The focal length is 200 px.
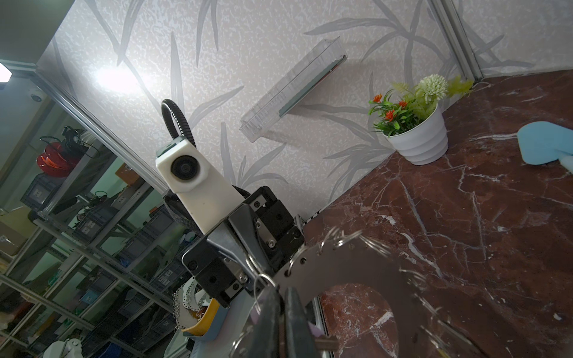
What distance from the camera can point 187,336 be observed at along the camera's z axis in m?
0.679

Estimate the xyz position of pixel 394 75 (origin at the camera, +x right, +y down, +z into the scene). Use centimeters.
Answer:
(38.0, -32.3, 66.3)

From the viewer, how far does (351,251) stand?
4.73 inches

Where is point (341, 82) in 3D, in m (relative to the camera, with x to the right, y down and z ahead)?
(0.207, -0.305, 0.667)

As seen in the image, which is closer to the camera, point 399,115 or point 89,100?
point 399,115

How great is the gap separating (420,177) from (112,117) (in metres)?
0.963

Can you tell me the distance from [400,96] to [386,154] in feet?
0.972

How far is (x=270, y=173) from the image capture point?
0.770 m

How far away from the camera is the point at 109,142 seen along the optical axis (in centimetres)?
69.3

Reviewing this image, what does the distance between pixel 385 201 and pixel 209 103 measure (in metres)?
0.613

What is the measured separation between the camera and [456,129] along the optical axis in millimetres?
538

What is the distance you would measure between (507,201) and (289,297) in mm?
465

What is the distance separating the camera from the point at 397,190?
536 millimetres

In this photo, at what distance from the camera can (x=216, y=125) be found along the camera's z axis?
2.317ft

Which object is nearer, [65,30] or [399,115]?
[399,115]

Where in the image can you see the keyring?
(357, 263)

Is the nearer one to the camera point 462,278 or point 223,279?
point 223,279

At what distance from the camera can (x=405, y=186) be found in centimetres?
52.6
